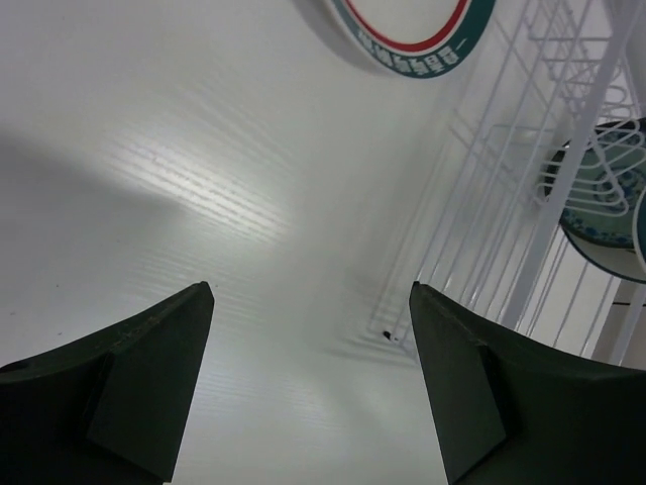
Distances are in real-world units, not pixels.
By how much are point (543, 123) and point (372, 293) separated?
10.26 inches

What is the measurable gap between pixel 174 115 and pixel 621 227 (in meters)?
0.463

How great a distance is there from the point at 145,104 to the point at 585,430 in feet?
0.691

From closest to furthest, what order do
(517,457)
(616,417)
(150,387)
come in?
(616,417) < (517,457) < (150,387)

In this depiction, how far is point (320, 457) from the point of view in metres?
0.333

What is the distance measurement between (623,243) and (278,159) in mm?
403

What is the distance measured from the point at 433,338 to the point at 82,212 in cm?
17.0

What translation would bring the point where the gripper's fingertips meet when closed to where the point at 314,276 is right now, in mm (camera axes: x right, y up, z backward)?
(-2, -5, -135)

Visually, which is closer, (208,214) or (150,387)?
(150,387)

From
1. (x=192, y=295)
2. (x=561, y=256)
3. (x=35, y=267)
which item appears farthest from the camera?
(x=561, y=256)

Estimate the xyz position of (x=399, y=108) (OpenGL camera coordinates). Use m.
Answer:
(0.056, 0.103, -0.303)

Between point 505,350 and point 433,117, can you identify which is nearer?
point 505,350

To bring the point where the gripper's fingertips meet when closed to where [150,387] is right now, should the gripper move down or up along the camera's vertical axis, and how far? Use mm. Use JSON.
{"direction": "down", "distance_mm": 17}

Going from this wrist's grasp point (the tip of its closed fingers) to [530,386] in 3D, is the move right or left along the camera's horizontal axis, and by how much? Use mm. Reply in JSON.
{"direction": "right", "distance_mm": 39}

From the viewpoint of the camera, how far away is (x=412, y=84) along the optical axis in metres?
0.305

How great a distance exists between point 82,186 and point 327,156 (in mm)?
147

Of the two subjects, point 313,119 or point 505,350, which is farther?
point 313,119

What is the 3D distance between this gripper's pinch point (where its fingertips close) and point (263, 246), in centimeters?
11.0

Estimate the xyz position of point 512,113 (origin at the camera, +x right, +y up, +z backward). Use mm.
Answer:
(192, 134, -407)

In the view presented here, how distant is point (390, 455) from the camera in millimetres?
401

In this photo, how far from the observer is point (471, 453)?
0.088 metres

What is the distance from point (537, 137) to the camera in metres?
0.399

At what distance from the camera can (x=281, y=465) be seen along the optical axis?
1.005 ft

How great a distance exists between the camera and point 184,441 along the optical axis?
0.248 metres

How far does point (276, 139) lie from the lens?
0.242 meters

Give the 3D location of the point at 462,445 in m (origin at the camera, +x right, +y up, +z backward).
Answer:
(0.033, -0.048, -0.094)

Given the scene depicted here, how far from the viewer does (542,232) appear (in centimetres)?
25.3
